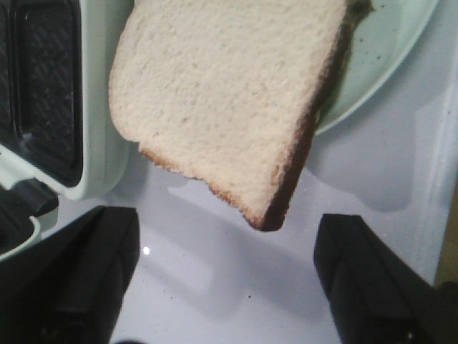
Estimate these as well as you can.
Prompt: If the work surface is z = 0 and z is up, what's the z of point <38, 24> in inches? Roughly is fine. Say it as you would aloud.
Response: two inches

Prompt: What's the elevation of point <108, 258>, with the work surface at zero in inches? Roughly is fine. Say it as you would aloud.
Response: five inches

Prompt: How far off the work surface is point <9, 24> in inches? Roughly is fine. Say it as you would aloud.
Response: two inches

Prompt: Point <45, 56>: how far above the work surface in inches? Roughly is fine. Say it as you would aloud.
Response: two inches

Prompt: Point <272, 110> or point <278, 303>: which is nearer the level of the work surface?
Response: point <278, 303>

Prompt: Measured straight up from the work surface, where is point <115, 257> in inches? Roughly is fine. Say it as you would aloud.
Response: five inches

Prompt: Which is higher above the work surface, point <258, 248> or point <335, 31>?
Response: point <335, 31>

